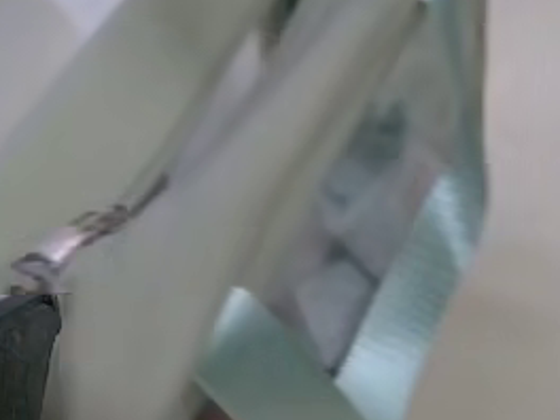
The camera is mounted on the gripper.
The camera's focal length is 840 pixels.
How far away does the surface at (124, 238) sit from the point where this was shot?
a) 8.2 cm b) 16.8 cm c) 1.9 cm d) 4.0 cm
b
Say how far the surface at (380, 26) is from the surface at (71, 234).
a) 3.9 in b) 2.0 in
a
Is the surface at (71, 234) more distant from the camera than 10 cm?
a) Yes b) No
a
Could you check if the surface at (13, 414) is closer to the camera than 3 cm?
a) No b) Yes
a
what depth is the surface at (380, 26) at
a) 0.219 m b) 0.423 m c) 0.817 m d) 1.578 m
a
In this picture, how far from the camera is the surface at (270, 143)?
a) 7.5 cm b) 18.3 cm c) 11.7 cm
b
